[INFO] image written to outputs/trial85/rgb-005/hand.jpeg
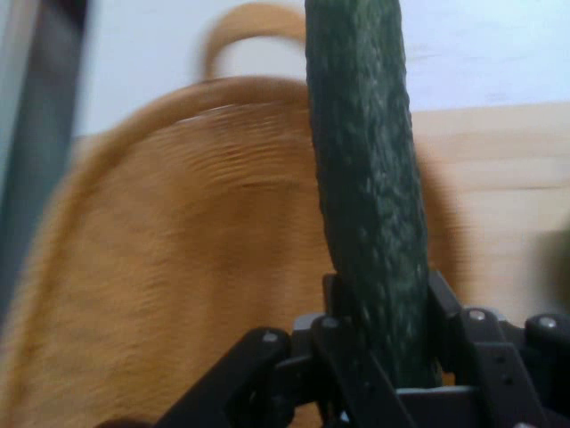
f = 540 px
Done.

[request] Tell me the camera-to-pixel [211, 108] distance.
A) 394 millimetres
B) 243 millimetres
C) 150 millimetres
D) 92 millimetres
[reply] A)
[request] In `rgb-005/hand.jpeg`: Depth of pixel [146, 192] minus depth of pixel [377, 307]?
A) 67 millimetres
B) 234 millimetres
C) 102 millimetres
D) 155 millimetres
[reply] B)
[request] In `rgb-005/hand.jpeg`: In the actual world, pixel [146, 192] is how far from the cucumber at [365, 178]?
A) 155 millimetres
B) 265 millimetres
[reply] B)
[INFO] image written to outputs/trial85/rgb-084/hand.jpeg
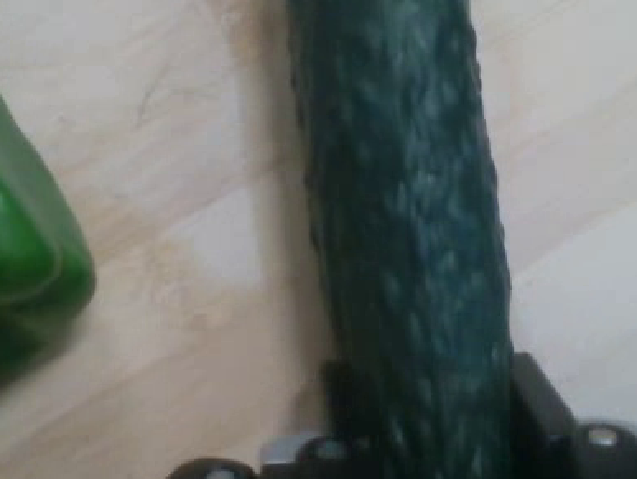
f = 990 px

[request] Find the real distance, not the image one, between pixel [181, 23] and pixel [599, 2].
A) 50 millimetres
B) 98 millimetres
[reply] B)
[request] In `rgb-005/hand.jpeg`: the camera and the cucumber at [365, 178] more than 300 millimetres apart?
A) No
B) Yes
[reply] A)
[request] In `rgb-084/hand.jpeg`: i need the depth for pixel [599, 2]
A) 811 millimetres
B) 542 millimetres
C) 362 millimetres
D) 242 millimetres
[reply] D)
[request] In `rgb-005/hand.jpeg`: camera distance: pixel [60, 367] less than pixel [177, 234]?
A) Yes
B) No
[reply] A)
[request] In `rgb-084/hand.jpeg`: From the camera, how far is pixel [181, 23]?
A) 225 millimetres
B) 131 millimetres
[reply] A)
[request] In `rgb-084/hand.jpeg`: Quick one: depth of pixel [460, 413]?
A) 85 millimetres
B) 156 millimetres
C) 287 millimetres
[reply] B)
